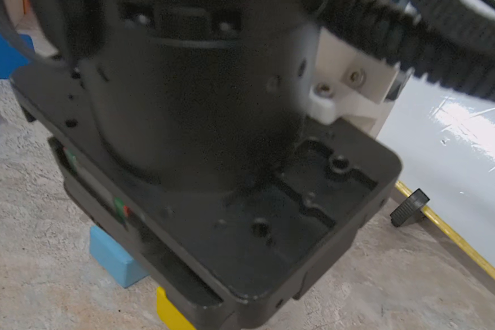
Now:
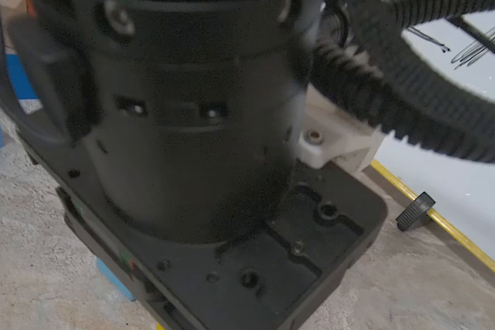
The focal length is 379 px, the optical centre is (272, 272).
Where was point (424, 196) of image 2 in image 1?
[418, 192]
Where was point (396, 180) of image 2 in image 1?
hidden
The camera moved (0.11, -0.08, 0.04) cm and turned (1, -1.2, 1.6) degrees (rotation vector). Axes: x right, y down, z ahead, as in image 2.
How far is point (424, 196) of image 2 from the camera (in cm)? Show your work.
In image 1: (418, 192)
Lens distortion: small, but non-square pixels can throw off triangulation
Depth: about 31.2 cm
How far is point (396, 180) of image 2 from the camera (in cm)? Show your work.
In image 1: hidden, so can't triangulate
Depth: about 33.7 cm
